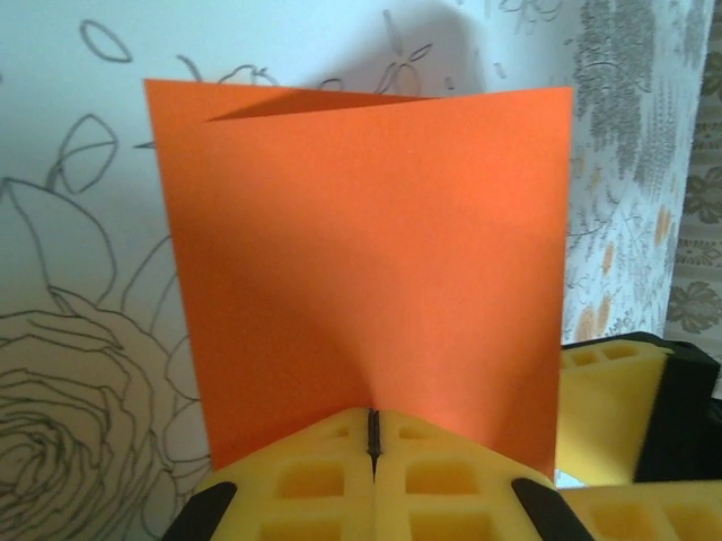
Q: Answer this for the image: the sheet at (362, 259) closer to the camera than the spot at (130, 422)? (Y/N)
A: N
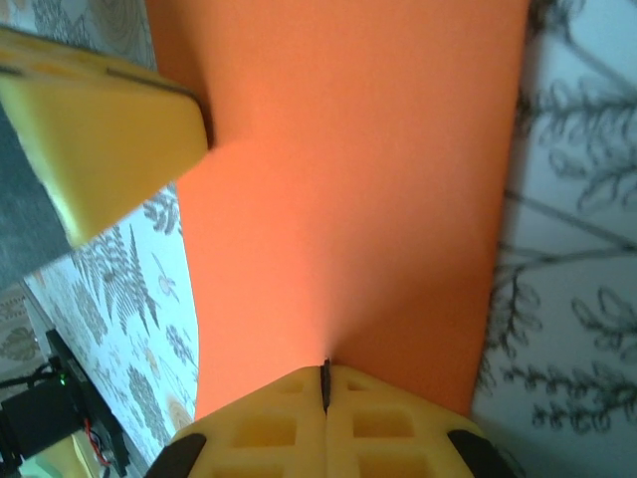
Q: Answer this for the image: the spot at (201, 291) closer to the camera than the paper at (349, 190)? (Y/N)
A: N
